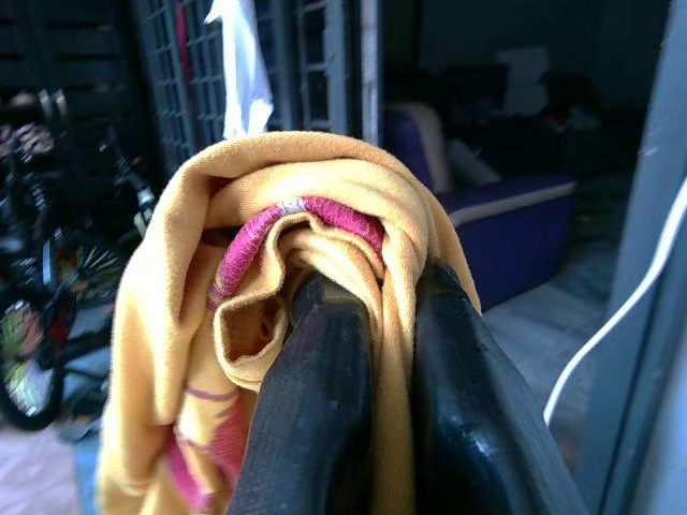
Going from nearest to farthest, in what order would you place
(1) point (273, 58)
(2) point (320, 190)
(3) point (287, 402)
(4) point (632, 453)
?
(3) point (287, 402), (2) point (320, 190), (4) point (632, 453), (1) point (273, 58)

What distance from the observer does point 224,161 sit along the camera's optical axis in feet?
0.277

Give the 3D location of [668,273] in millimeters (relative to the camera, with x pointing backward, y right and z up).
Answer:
(-512, 384, -23)

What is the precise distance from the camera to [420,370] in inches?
2.47

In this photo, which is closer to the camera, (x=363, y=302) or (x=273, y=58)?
(x=363, y=302)

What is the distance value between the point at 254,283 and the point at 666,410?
2.328 ft

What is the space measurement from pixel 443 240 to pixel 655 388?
2.095 feet

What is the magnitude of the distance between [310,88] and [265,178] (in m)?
1.036

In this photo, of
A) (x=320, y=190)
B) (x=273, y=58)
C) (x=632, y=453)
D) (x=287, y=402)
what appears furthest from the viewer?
(x=273, y=58)

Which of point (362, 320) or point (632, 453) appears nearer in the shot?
point (362, 320)

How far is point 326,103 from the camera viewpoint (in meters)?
1.026

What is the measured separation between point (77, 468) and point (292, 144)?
1348mm

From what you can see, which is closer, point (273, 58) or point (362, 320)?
point (362, 320)

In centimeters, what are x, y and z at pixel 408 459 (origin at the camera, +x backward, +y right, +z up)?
(-6.0, 0.9, -2.9)

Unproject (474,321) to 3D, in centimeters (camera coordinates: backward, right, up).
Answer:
(-6.8, 2.1, -1.1)

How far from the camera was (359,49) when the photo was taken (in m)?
0.997

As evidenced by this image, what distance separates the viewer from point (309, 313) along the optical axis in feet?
0.234

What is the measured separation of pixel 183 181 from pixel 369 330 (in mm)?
46

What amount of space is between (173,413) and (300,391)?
0.177 feet

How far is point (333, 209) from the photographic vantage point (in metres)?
0.078

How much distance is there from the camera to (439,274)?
81 millimetres

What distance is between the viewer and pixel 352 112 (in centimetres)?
100.1

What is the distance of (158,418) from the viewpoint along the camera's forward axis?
0.323 feet
